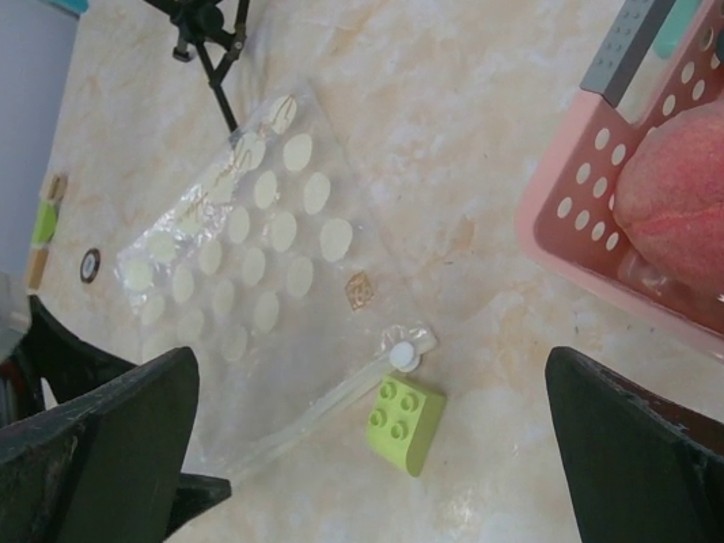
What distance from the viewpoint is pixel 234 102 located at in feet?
1.759

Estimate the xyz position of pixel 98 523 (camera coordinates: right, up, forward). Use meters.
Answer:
(-0.043, -0.041, 0.096)

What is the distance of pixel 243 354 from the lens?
0.450 m

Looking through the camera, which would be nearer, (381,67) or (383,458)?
(383,458)

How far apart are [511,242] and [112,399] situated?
25.1 cm

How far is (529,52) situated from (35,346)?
0.328m

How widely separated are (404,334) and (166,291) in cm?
28.0

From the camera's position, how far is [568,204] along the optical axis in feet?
0.735

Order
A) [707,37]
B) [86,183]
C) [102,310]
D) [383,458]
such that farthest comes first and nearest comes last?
[86,183] → [102,310] → [383,458] → [707,37]

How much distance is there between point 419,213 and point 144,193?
363 mm

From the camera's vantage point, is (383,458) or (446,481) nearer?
(446,481)

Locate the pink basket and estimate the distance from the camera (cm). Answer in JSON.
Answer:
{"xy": [572, 204], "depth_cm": 22.6}

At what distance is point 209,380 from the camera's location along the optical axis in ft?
1.547

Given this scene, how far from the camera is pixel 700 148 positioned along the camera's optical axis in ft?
0.626

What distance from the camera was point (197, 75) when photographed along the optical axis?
593 mm

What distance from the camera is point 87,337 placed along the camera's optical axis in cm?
62.9

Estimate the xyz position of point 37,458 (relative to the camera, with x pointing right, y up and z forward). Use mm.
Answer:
(-44, -25, 81)

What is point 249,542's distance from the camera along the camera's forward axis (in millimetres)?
403
